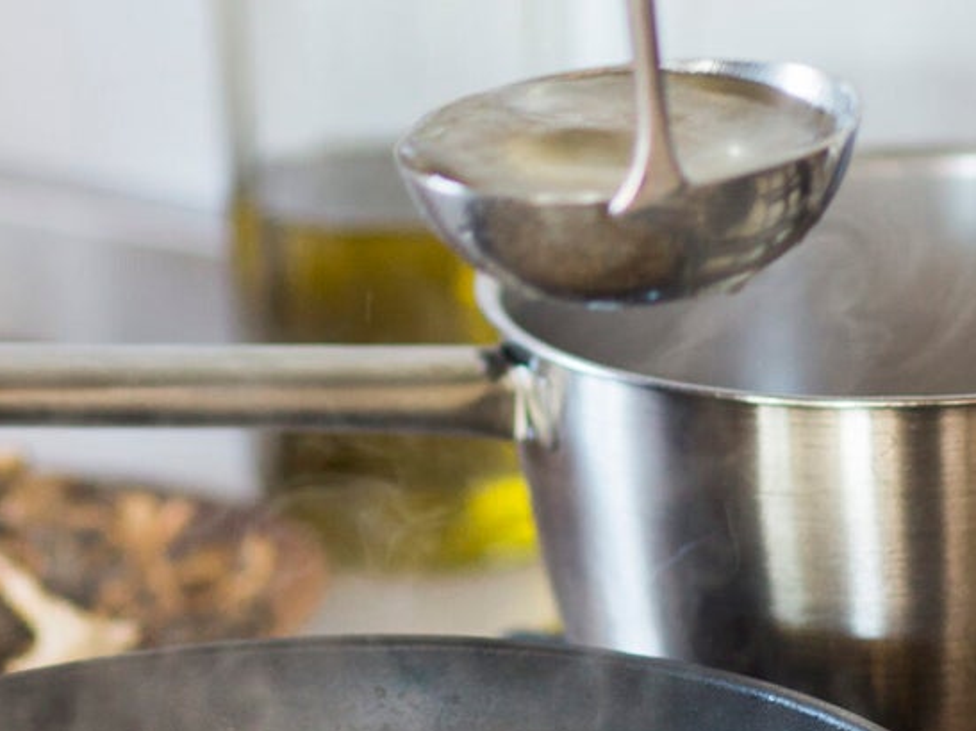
Q1. Can u tell how long the ladle bowl is
(Unit: cm) Round it.
A1. 9cm

Q2. how far away is the stainless steel saucepan from the camera in this shot
(Unit: cm) Round it.
A2. 79cm

Q3. Let me know the depth of the ladle bowl. (Unit: cm) Round it.
A3. 77cm

